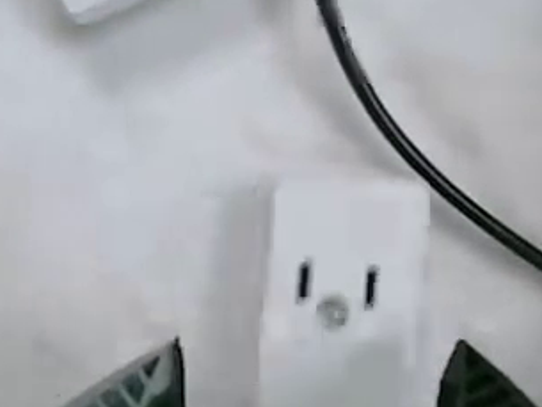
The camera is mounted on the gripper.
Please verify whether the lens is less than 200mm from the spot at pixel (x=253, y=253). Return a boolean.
true
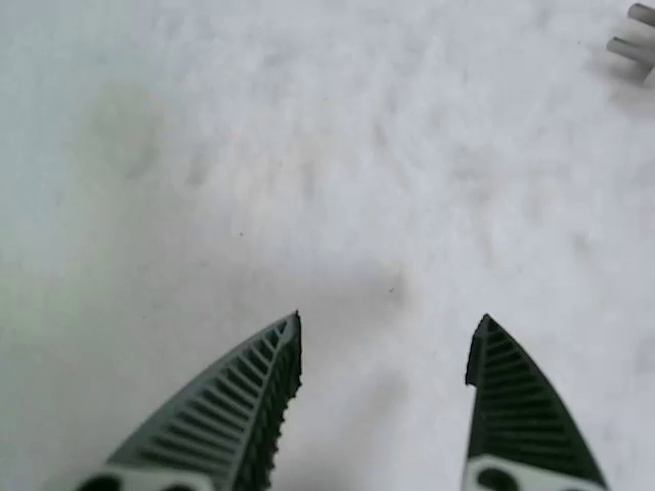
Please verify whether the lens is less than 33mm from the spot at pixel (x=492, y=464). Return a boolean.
false
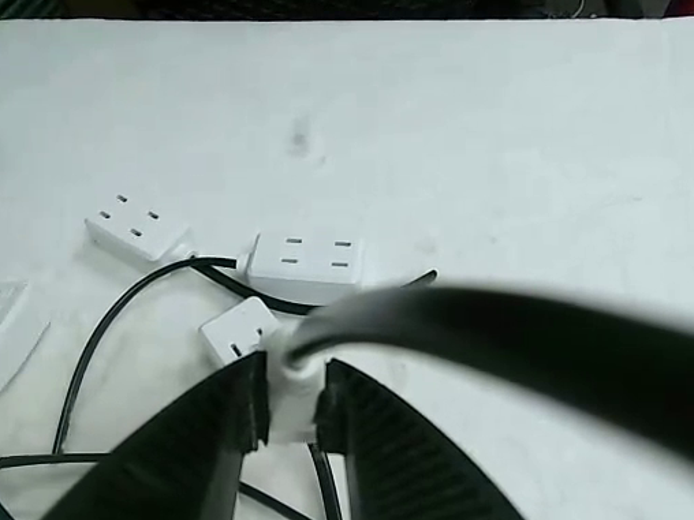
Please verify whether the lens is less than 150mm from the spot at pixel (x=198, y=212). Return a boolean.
false
